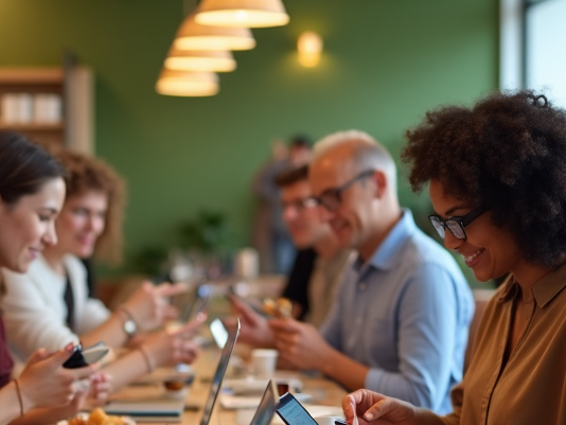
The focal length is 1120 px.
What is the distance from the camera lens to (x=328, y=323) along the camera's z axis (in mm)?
4134

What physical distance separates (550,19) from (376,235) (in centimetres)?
572

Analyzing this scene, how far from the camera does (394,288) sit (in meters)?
3.59

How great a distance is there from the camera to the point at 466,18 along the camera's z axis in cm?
933

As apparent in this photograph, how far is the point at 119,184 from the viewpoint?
486 cm

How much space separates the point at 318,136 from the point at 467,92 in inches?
50.2

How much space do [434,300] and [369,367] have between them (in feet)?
1.05

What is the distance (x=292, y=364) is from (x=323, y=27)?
595 cm

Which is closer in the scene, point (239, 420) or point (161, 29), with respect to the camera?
point (239, 420)

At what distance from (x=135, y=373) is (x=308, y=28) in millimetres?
6283

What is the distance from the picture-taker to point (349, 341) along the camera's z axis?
3.88 m

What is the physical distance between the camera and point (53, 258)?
4.49 metres

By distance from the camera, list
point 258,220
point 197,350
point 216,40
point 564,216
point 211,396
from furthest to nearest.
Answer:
point 258,220
point 216,40
point 197,350
point 211,396
point 564,216

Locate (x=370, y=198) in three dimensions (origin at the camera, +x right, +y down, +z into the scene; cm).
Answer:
(30, -5, 386)

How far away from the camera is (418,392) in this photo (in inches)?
131

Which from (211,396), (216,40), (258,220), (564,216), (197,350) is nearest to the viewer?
(564,216)

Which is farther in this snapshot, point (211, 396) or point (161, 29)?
point (161, 29)

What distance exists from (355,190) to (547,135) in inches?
65.7

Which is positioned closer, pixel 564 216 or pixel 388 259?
pixel 564 216

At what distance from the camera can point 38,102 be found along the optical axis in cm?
860

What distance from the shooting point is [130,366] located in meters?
3.35

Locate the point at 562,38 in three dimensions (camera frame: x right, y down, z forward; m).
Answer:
(2.19, -1.36, 9.00)

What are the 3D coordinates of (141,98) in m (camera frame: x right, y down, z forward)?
(-1.15, -0.92, 9.15)
